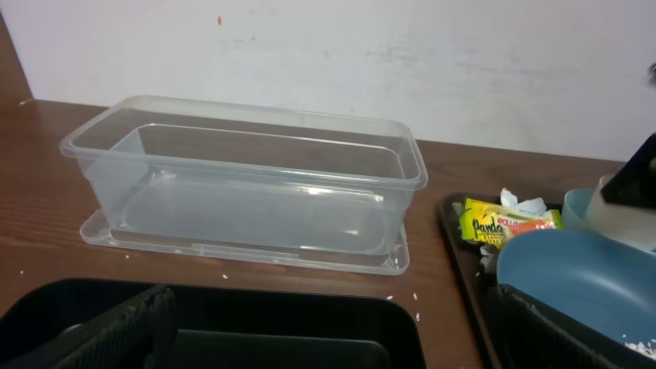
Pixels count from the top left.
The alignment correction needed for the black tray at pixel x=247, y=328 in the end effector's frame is 6 cm to the left and 14 cm down.
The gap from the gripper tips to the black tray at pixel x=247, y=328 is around 19 cm.
